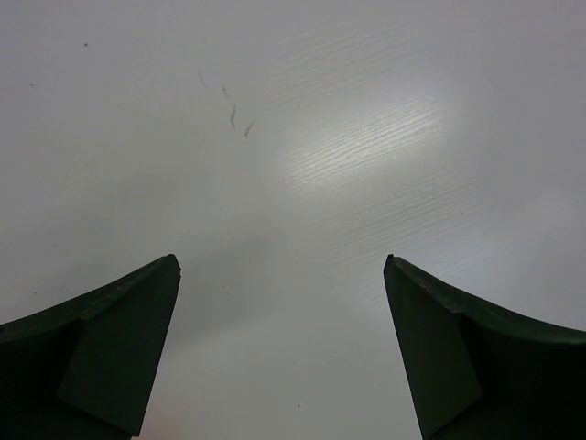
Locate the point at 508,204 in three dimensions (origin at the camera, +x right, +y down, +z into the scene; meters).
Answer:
(0.210, -0.015, 0.352)

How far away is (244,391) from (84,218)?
0.21 metres

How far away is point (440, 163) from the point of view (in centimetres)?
33.7

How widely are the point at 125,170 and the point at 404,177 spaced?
0.804ft

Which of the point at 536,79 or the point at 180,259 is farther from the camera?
the point at 536,79

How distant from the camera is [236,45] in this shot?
0.988ft

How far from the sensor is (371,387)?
1.149 ft

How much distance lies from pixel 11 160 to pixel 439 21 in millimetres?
384

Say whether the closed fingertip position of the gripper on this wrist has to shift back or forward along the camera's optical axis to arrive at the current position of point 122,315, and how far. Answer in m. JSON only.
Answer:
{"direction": "back", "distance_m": 0.048}

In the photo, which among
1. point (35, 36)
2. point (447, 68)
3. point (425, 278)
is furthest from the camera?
point (447, 68)

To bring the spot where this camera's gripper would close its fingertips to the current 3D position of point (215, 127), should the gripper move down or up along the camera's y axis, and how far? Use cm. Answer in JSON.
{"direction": "up", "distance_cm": 9.7}

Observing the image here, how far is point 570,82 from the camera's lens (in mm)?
349

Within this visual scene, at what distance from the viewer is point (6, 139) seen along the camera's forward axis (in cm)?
28.3

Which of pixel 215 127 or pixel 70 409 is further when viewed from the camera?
pixel 215 127

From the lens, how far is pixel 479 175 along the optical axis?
1.130ft

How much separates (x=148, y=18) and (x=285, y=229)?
207 millimetres

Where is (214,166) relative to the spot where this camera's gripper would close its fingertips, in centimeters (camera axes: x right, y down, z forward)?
(-6.3, -6.5, 15.9)

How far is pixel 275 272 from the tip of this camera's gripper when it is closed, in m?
0.18

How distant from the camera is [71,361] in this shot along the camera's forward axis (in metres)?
0.08

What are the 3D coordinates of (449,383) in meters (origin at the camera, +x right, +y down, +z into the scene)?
(0.038, 0.041, 0.089)

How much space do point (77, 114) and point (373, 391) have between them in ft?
1.20

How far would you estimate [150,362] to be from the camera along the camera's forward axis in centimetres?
12.1

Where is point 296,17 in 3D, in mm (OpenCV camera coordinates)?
(0, -173, 306)

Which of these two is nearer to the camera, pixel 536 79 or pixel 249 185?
pixel 249 185

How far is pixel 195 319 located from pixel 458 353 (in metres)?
0.27

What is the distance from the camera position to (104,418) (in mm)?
92

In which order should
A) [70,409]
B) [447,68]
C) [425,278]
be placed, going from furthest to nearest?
1. [447,68]
2. [425,278]
3. [70,409]
